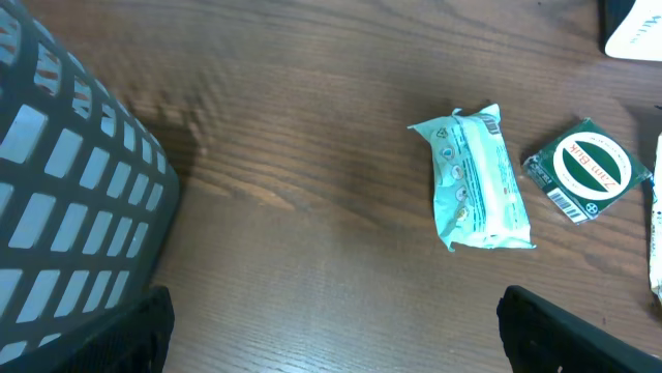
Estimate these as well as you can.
Is the green pack at (584,171) leftwards compared to the claw? Answer in JSON.
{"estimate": false}
What distance is the green pack at (584,171) from the camera at (mm)? Answer in JSON.
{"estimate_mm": 260}
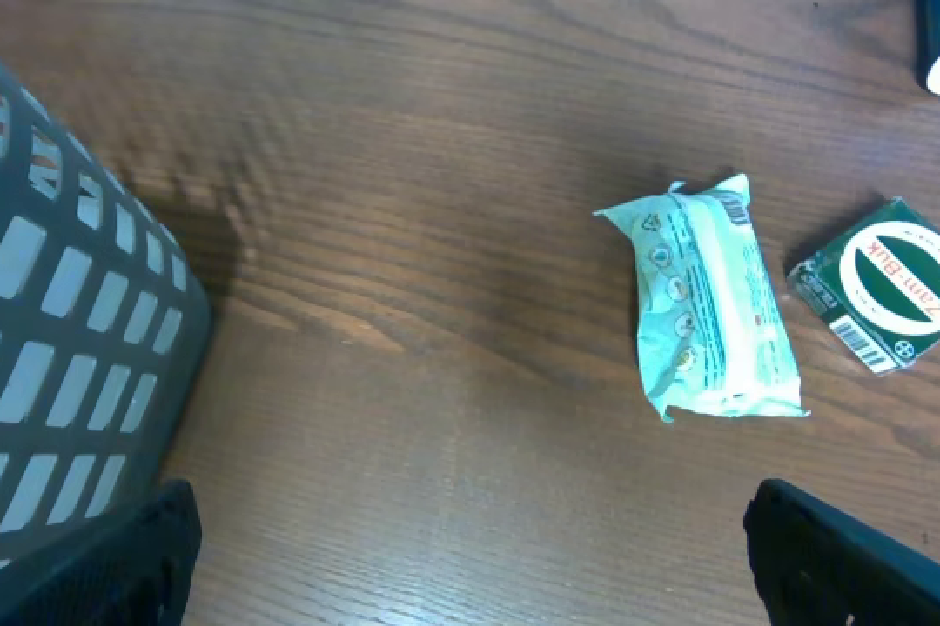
Is the pale green packet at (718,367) leftwards compared to the claw? Answer in JSON.
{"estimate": false}
What distance is the pale green packet from the camera at (mm)? Answer in JSON.
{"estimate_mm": 247}
